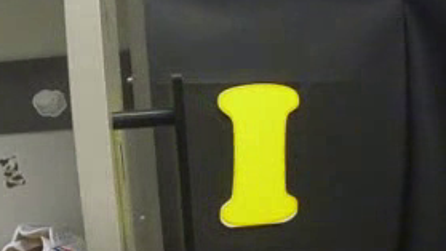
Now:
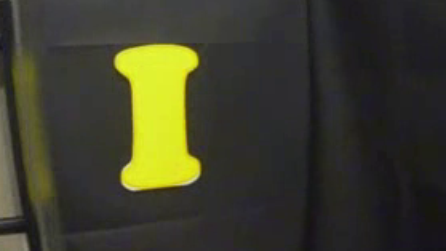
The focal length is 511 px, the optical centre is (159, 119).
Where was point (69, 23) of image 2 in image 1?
[173, 61]
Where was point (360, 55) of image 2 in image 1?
out of view
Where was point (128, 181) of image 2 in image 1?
[226, 218]
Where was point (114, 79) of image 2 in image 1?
[217, 117]
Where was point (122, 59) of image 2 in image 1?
[225, 98]
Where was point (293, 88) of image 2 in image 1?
[390, 126]
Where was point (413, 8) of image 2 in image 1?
out of view
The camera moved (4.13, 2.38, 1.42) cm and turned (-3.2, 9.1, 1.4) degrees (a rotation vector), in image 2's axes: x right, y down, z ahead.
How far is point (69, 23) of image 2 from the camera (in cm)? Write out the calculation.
In image 1: (173, 61)
Lens distortion: too large to triangulate
Depth by eye ≈ 95.6 cm
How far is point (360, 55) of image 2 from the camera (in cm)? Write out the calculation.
In image 1: out of view, so can't triangulate
Depth by eye ≈ 96.0 cm
